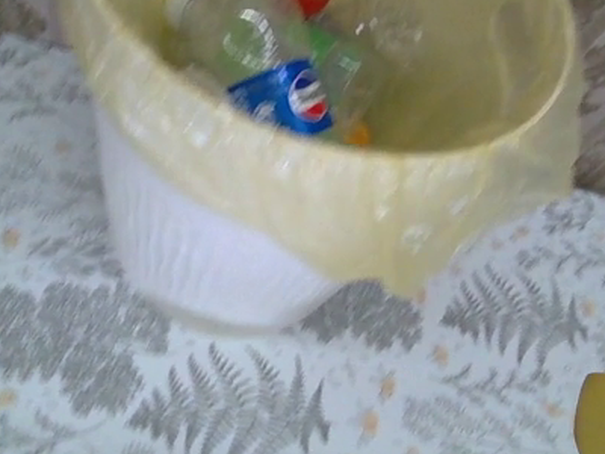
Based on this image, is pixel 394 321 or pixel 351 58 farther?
pixel 394 321

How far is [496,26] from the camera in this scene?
0.37 meters

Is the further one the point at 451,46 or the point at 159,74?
the point at 451,46

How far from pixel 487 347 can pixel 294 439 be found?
0.675 ft

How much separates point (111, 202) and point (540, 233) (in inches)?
17.97

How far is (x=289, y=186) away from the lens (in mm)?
243

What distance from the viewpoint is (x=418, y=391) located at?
51.9cm

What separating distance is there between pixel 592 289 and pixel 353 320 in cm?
27.0

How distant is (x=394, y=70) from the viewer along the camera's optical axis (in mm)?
426

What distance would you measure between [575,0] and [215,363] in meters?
0.43

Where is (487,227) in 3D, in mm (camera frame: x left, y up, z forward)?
(-87, 0, 286)

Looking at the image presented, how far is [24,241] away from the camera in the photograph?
1.567 ft

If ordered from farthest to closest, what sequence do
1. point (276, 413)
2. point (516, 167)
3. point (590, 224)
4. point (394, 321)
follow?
point (590, 224) > point (394, 321) > point (276, 413) > point (516, 167)

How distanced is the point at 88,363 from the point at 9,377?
0.06 metres

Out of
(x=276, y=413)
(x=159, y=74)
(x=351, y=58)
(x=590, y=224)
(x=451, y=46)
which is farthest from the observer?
(x=590, y=224)

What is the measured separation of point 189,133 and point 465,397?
394 millimetres

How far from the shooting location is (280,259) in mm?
320

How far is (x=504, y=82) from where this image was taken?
1.171 feet

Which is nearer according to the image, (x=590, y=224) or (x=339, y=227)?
(x=339, y=227)

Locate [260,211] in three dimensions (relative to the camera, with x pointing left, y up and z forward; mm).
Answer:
(19, 7, 268)

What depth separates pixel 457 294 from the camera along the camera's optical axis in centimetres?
57.7

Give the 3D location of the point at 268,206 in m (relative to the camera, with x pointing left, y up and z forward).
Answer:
(0.015, 0.009, 0.261)

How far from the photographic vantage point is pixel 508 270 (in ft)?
2.00
